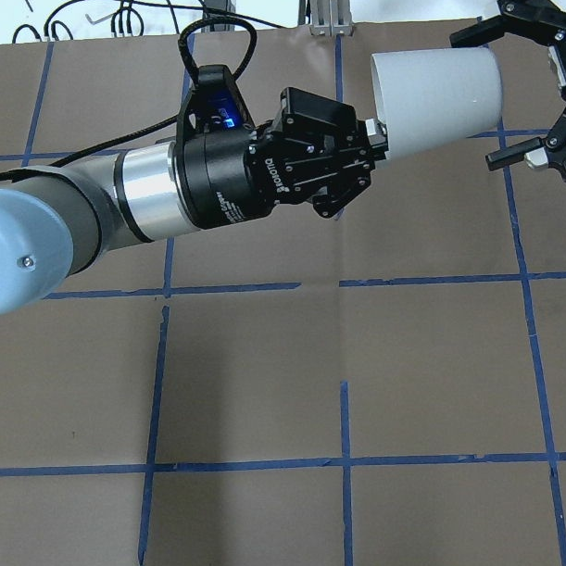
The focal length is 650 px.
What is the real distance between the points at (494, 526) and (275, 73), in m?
0.744
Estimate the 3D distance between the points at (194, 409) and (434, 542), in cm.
33.4
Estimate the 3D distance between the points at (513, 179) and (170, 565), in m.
0.687
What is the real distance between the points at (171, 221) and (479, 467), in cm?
48.2
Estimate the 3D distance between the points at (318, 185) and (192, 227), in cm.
10.6
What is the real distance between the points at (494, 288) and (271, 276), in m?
0.302
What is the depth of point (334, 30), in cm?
105.1
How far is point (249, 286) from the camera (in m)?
0.889
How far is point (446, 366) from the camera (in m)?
0.830
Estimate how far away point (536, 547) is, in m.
0.736
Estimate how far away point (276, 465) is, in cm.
78.8
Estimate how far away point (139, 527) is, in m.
0.767
